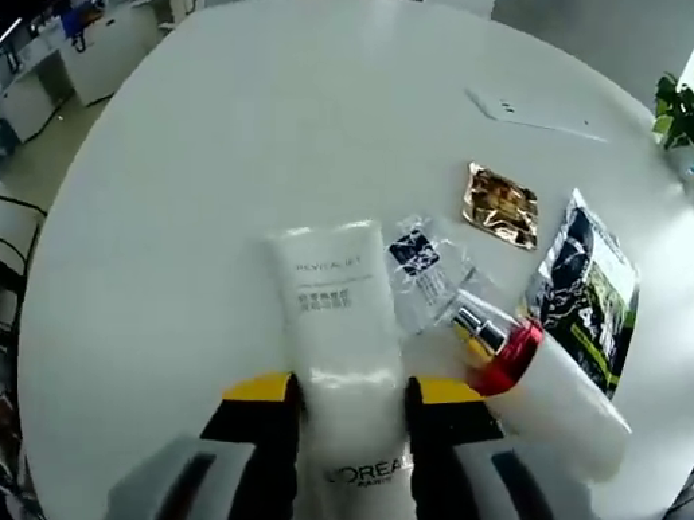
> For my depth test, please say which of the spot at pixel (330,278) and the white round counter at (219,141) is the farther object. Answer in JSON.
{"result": "white round counter at (219,141)"}
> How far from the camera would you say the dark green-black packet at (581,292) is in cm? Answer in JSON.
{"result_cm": 15.0}
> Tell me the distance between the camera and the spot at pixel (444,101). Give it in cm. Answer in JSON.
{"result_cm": 23.7}
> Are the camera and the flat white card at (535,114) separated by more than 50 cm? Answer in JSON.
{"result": false}
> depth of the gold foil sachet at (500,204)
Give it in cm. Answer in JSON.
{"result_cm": 17.8}
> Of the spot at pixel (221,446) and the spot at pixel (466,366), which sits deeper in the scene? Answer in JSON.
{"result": "spot at pixel (466,366)"}
